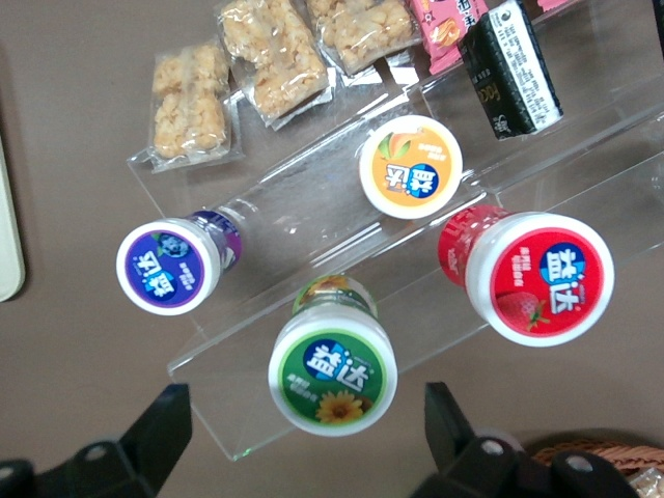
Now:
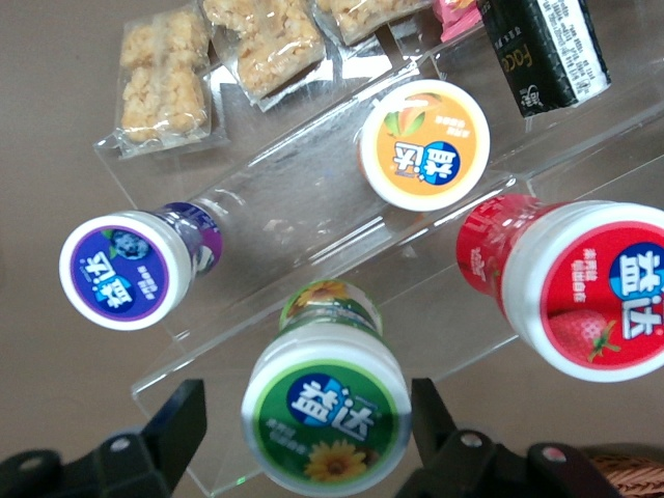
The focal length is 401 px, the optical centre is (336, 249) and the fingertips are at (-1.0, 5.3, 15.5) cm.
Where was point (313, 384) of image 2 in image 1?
[322, 347]
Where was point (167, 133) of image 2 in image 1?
[193, 150]
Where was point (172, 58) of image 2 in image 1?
[198, 86]
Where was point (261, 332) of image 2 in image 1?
[276, 319]
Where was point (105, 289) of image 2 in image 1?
[152, 282]
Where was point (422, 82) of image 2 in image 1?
[408, 118]
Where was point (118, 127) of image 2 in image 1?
[151, 145]
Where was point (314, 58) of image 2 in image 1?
[320, 87]
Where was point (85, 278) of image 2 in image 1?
[137, 272]
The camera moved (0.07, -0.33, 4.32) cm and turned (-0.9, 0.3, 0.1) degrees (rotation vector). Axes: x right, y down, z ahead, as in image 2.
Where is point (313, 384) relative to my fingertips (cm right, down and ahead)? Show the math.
Same point in image 1: (322, 347)
Lens distortion: small
With the camera's turn undone = (322, 347) rotated by (0.9, -0.3, -0.1) degrees = (320, 340)
Disparity in y = 340 - 384 = -44 px
Pixels from centre = 340 - 249 = 91 px
Depth = (focal length * move down - pixels from centre * move ahead) / disparity = (401 * (-0.33) - 91 * 4.32) / (-44) = (-132.33 - 393.12) / (-44) = -525.45 / (-44) = 11.9 cm
Right of the camera = (x - centre x) * depth / focal length = (313 - 336) * 11.9 / 401 = -0.7 cm
Down from the camera = (y - centre y) * depth / focal length = (384 - 249) * 11.9 / 401 = 4.0 cm
From the fingertips = (right, down, depth) - fingertips = (-0.7, 4.0, 11.9) - (-1.0, 5.3, 15.5) = (0.3, -1.3, -3.6) cm
Between the fingers? maybe
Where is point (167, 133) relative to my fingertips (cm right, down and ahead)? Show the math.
Same point in image 1: (193, 150)
Lens distortion: small
With the camera's turn undone = (193, 150) rotated by (0.9, -0.3, -0.1) degrees = (190, 143)
Disparity in x = 190 - 167 = 23 px
Pixels from centre = 190 - 336 = -146 px
Depth = (focal length * move right - pixels from centre * move ahead) / disparity = (401 * 0.07 - (-146) * 4.32) / 23 = (28.07 - (-630.72)) / 23 = 658.79 / 23 = 28.6 cm
Right of the camera = (x - centre x) * depth / focal length = (167 - 336) * 28.6 / 401 = -12.1 cm
Down from the camera = (y - centre y) * depth / focal length = (133 - 249) * 28.6 / 401 = -8.3 cm
From the fingertips = (right, down, depth) - fingertips = (-12.1, -8.3, 28.6) - (-1.0, 5.3, 15.5) = (-11.1, -13.6, 13.1) cm
Between the fingers? no
